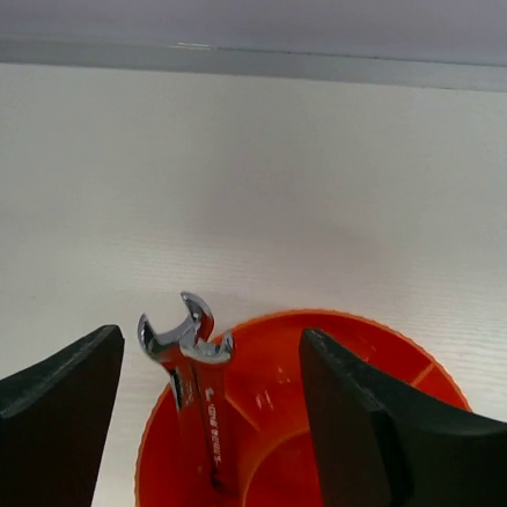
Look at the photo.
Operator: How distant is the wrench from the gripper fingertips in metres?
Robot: ~0.03 meters
